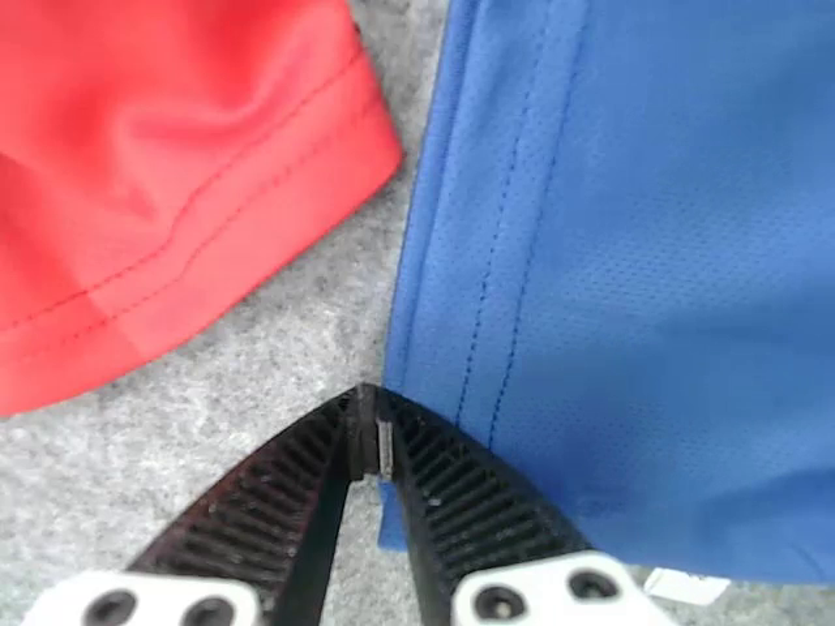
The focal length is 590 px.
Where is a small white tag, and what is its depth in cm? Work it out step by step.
Position in the image: (684, 587)
Edges: (646, 580), (722, 594)
Size in the image = √((722 - 646)² + (594 - 580)²) = 77 px
Real size ≈ 1.9 cm
Distance = focal length · real size / size in the image = 590 · 1.9 / 77 = 14.6 cm
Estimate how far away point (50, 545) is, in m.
0.14
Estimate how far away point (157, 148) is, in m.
0.10
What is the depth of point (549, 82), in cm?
10.5
